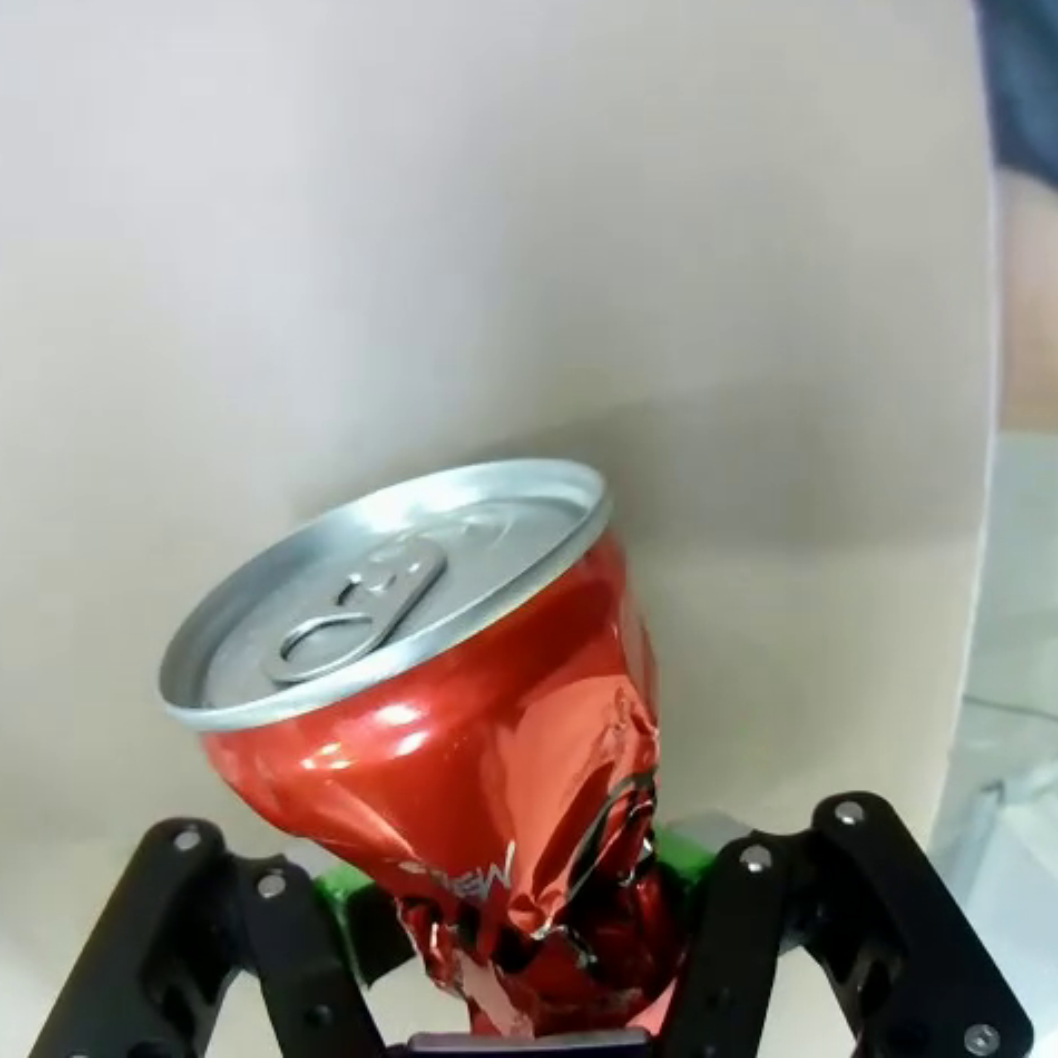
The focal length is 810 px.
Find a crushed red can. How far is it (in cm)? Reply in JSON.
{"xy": [419, 680], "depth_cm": 8.7}
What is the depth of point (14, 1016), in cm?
17.0
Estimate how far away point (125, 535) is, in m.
0.131
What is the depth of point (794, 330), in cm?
12.9
